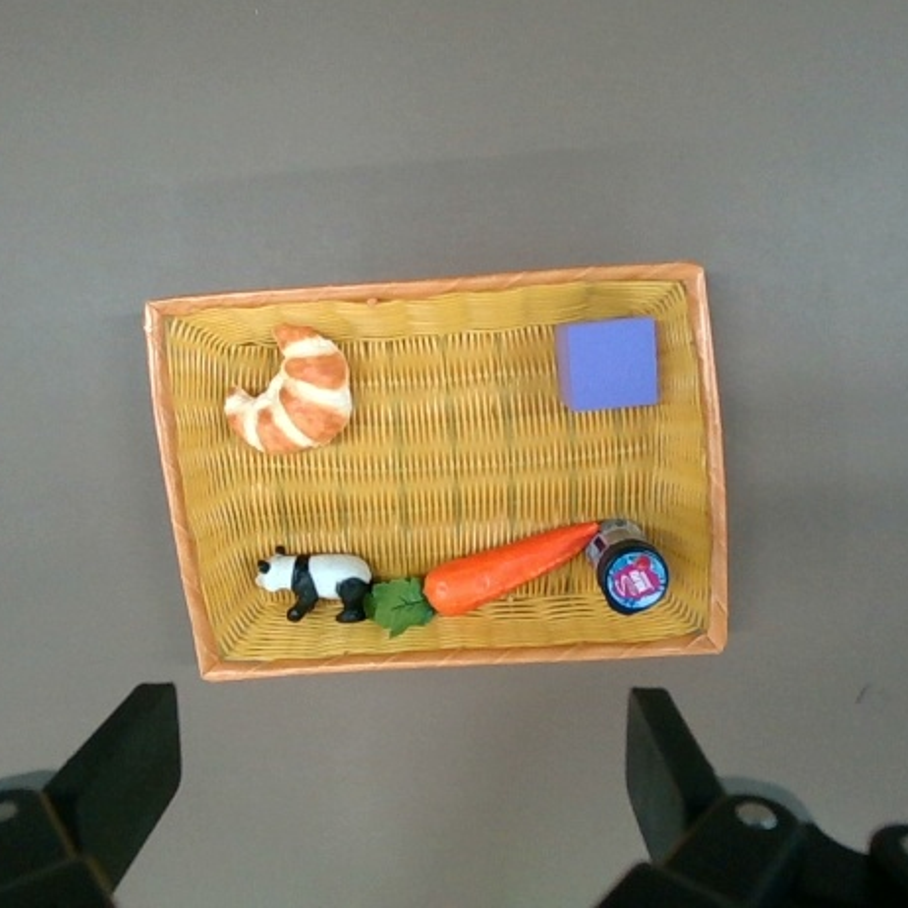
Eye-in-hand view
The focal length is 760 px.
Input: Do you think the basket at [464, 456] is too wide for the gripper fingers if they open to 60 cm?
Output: No
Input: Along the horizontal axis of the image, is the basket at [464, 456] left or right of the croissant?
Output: Right
